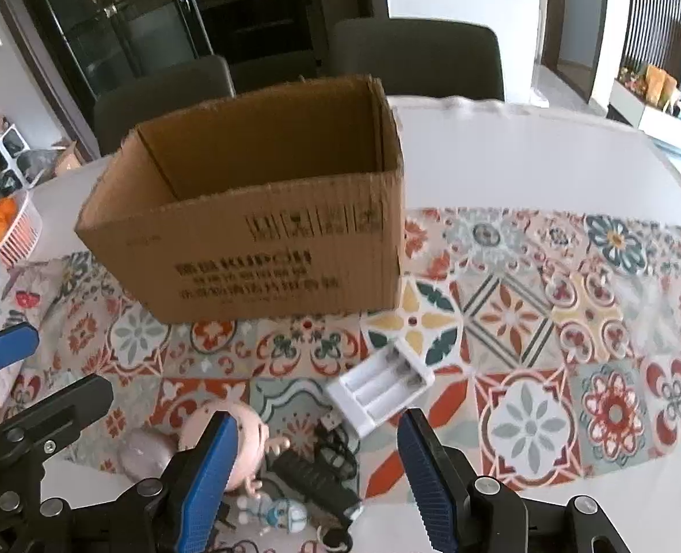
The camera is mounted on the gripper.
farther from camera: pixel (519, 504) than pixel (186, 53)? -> No.
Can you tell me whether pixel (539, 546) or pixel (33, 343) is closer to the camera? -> Pixel (539, 546).
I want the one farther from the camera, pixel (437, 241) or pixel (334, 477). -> Pixel (437, 241).
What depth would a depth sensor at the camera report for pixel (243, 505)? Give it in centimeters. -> 20.3 centimetres.
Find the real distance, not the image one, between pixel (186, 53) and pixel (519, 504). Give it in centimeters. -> 170.4 centimetres.
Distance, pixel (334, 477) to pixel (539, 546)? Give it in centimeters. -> 17.6 centimetres.
